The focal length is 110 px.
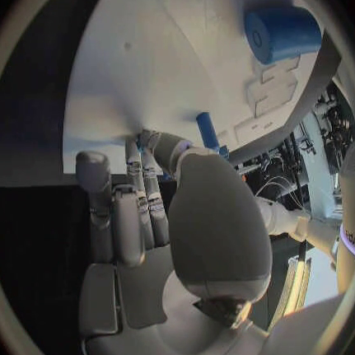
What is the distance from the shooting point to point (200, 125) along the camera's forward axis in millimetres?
115

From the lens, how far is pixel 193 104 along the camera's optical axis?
0.12m

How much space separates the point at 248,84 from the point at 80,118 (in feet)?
0.60

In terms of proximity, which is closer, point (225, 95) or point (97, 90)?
point (97, 90)

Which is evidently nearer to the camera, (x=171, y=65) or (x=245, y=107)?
(x=171, y=65)

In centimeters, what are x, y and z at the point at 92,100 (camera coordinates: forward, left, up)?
(6.5, 6.8, 5.1)

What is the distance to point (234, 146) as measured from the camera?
0.948 ft

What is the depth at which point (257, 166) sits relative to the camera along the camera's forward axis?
4.479ft

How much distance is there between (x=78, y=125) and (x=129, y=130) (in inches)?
2.25

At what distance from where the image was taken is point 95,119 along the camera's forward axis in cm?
8.2

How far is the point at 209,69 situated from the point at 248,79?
55 millimetres

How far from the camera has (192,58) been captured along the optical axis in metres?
0.07

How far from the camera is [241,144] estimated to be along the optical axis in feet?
0.95

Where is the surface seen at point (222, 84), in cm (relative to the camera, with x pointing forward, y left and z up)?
(9.6, -4.7, 7.9)

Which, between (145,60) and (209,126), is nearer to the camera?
(145,60)

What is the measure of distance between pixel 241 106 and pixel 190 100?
0.283ft

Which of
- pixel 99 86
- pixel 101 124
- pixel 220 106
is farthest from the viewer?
pixel 220 106

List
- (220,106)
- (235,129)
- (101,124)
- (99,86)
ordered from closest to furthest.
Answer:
(99,86), (101,124), (220,106), (235,129)

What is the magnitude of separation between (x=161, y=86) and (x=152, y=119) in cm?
3.7

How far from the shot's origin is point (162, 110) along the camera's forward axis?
0.11m

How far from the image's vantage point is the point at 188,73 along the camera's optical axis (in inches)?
3.13

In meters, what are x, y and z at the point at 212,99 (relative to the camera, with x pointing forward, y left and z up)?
(0.114, -0.042, 0.073)
